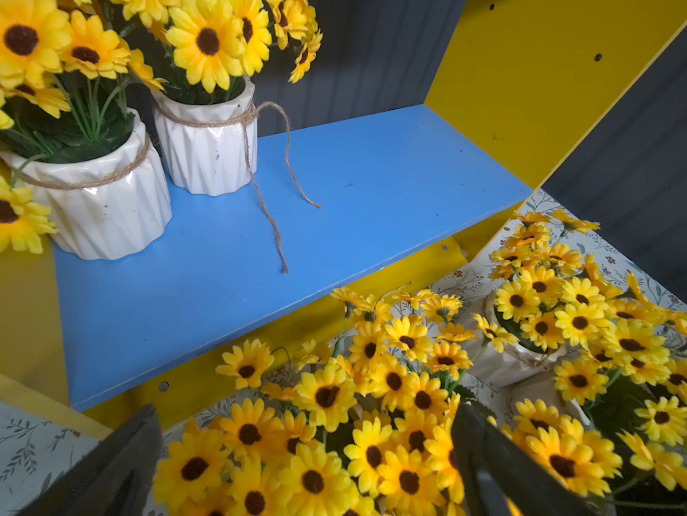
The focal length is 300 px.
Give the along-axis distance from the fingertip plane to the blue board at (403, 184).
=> 27.6cm.
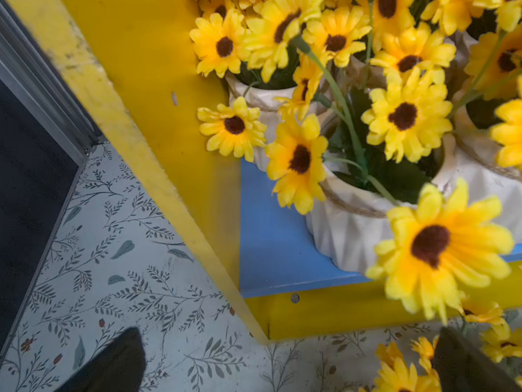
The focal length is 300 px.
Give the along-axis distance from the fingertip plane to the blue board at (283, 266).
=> 10.1cm.
